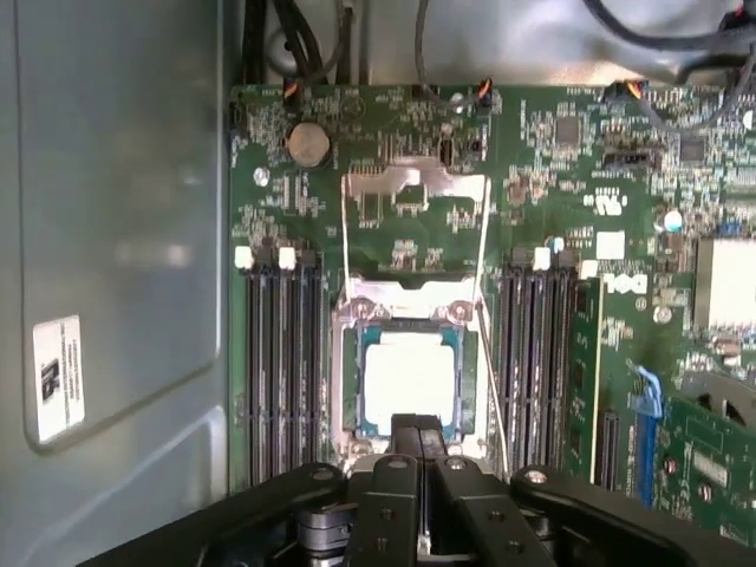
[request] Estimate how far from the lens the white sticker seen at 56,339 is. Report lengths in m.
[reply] 0.118
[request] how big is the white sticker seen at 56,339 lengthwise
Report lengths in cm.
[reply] 3.0
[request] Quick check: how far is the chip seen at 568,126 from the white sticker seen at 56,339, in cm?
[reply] 21.8
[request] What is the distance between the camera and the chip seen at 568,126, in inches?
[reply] 8.6
